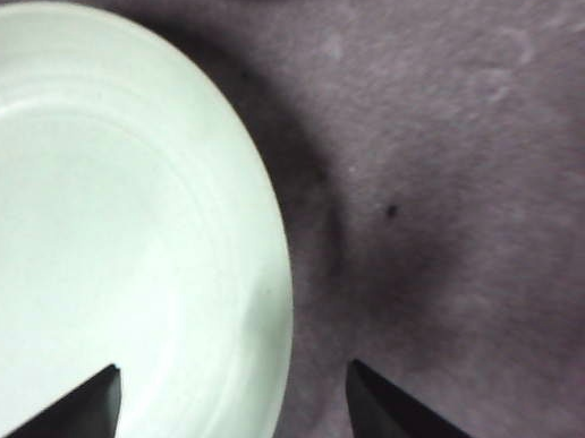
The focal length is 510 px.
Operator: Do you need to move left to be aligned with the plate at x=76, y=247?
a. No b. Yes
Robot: b
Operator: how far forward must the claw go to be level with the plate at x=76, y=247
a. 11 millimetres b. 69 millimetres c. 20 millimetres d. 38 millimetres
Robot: b
